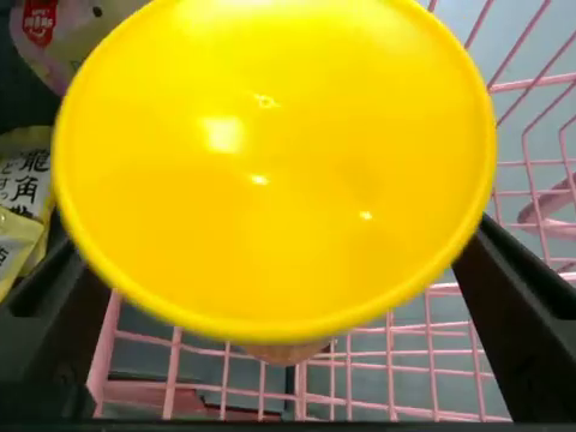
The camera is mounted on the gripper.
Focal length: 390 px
- What's the range from the camera to the spot at (39, 238)? No need to be exact.
- 40 cm.
- Is the spot at (48, 93) less than 20 cm away from where the picture was taken? Return a boolean.
- False
- what is distance of the spot at (137, 351) to the camera
No need to be exact.
- 36 cm.
- The spot at (137, 351) is how far from the spot at (39, 238)? No need to be exact.
- 17 cm.
- Estimate the distance from the camera to the spot at (11, 261). No need to be exact.
- 39 cm.
- Which is the more faraway one, the spot at (6, 59) or the spot at (15, 205)?
- The spot at (15, 205).
